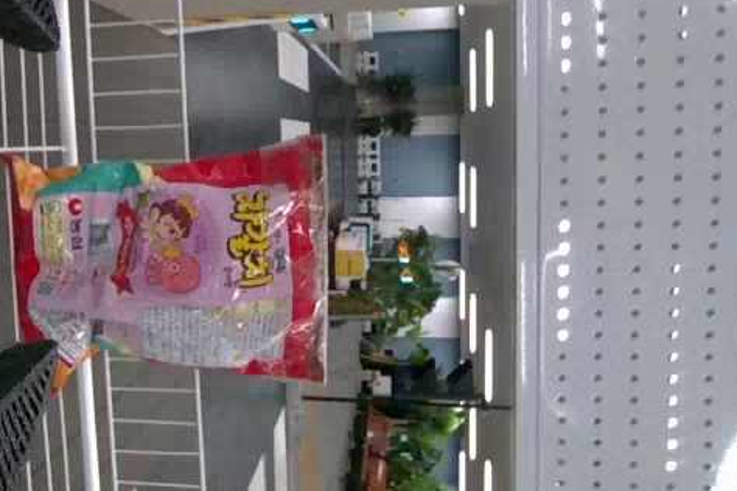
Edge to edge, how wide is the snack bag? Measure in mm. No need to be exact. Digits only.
134
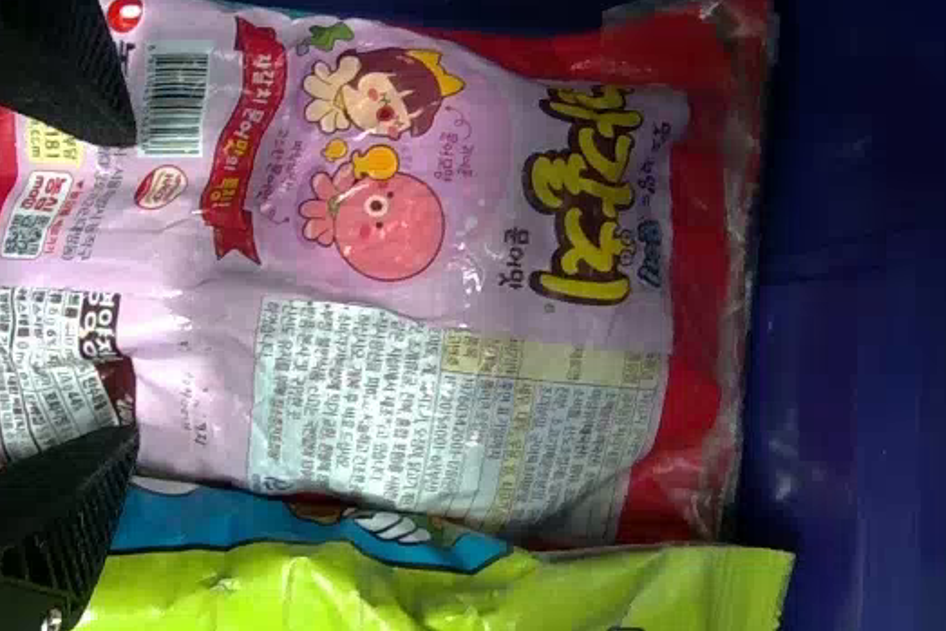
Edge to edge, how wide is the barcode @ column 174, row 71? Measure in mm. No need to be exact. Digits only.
15
